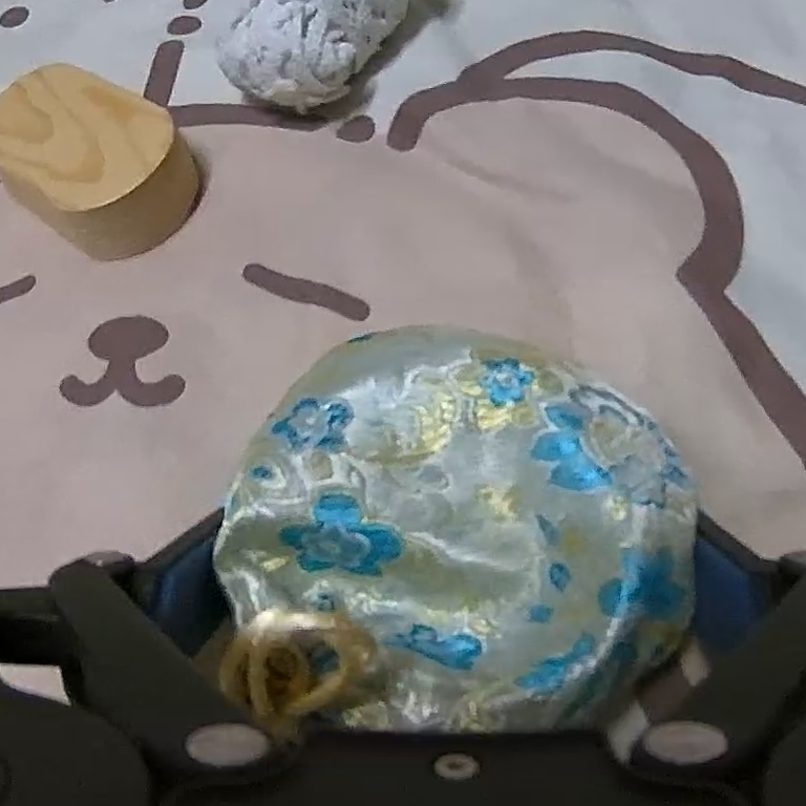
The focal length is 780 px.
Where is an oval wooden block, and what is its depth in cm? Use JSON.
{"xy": [76, 146], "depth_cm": 19.8}
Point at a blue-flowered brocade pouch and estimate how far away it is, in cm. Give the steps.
Location: (454, 491)
Opposite edges: (224, 518), (693, 543)
Size in the image = √((693 − 224)² + (543 − 518)²) = 470 px
Actual size ≈ 7.2 cm
Distance = focal length × actual size / size in the image = 780 × 7.2 / 470 = 11.9 cm
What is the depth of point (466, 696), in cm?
9.7
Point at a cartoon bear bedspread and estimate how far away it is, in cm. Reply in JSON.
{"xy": [711, 122], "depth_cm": 21.1}
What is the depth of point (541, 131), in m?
0.21
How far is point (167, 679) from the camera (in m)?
0.06
